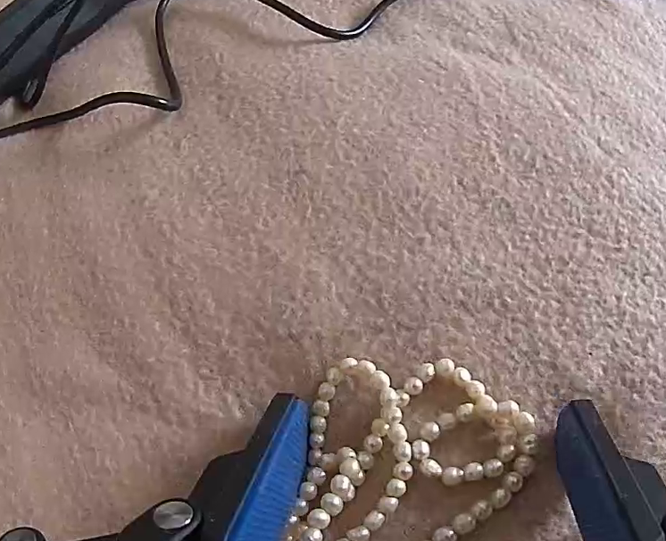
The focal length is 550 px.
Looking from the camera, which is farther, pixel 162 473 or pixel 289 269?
pixel 289 269

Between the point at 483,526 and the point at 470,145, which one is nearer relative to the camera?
the point at 483,526

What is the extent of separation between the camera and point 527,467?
108 millimetres

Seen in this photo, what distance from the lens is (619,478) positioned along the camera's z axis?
8.0 centimetres

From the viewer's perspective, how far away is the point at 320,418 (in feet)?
0.387

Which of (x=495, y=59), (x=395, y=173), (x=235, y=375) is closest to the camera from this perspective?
(x=235, y=375)

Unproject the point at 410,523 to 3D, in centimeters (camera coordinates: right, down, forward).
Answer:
(1.4, 5.2, 10.5)

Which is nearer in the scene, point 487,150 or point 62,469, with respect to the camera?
point 62,469

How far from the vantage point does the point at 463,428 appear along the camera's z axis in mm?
115

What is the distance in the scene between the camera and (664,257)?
13.5 cm

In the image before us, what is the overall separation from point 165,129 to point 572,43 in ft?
0.504

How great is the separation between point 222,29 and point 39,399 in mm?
144

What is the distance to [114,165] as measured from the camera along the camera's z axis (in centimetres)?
16.0

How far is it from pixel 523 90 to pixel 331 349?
0.362 feet

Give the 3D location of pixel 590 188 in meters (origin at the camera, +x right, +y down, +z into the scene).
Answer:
(0.075, -0.024, 0.148)

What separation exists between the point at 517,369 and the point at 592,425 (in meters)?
0.027

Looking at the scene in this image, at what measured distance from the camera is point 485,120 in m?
0.164

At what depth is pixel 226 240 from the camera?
0.471 feet

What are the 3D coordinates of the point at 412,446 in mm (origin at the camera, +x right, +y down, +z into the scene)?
(16, 38, 113)

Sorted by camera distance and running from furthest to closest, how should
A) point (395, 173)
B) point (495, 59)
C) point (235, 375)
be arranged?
point (495, 59) > point (395, 173) > point (235, 375)

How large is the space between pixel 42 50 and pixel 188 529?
0.182m

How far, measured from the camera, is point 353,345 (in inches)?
4.99

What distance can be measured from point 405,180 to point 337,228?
0.080 ft
